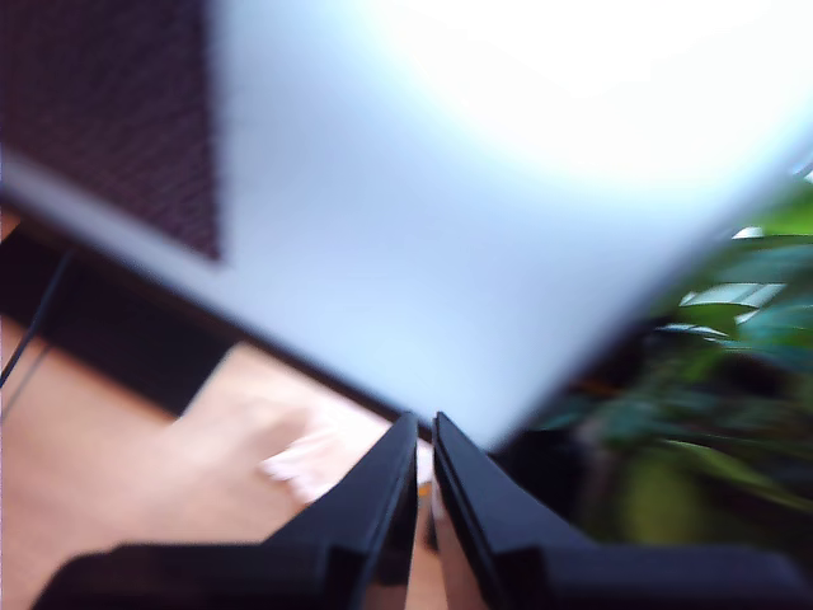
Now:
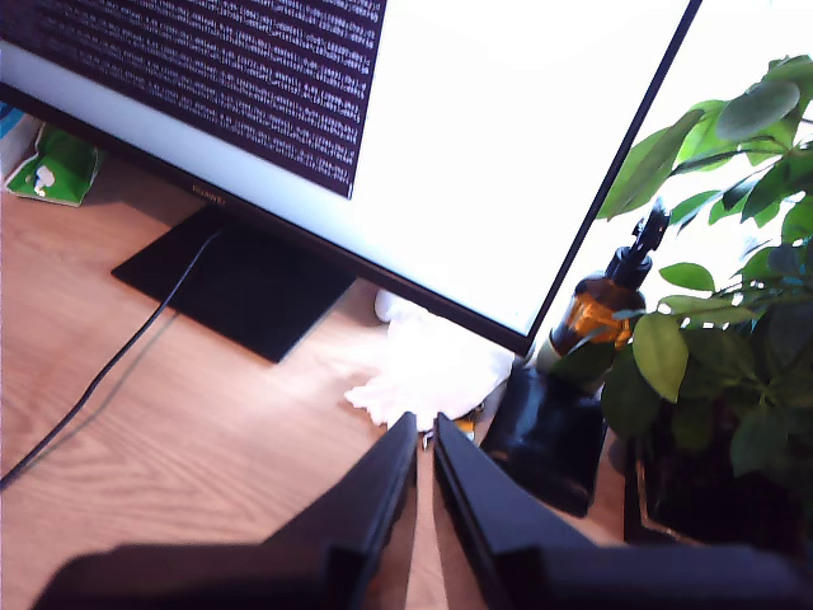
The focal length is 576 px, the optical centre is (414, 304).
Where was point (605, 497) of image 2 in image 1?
hidden
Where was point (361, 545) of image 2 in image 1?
on the gripper
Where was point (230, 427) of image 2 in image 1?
[119, 521]
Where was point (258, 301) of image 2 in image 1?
[153, 323]
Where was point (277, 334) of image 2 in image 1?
[179, 374]
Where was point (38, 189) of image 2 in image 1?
out of view
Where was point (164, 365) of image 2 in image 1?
[31, 432]
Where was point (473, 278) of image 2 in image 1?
[412, 393]
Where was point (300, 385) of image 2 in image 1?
[210, 447]
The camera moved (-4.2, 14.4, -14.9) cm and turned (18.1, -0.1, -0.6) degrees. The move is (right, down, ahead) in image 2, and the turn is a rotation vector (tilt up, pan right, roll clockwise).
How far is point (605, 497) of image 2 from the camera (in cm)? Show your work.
Match in image 1: hidden, so can't triangulate
Estimated depth ≈ 47.3 cm
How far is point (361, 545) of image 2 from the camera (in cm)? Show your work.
Match in image 1: it moves with the camera, so can't triangulate
Estimated depth ≈ 7.7 cm
